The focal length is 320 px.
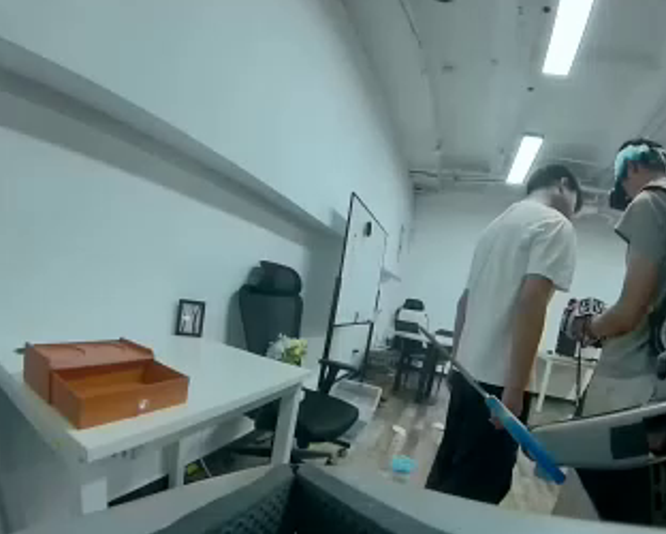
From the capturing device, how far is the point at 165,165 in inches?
46.78

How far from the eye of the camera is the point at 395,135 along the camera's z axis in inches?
174.47

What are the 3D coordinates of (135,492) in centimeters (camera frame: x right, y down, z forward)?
(-88.0, 100.6, 107.6)

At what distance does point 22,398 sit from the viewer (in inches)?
17.92

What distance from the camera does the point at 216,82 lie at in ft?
3.91

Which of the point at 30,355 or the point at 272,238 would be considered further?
the point at 272,238

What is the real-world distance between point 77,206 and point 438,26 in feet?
10.49

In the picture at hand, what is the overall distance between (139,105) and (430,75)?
332.0cm

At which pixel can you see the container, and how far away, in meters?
(103,381), 0.558 meters

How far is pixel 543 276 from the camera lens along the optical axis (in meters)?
1.00

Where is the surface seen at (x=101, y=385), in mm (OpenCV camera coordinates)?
(-493, 244, 554)

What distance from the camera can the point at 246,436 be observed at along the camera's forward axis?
74.17 inches

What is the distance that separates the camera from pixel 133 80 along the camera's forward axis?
0.84 m

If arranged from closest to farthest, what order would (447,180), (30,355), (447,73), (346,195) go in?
1. (30,355)
2. (346,195)
3. (447,73)
4. (447,180)

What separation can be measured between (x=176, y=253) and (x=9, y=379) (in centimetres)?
85.2

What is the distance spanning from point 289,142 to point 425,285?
15.763 ft

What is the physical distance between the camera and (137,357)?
0.65 meters

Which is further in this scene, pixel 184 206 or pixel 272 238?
pixel 272 238
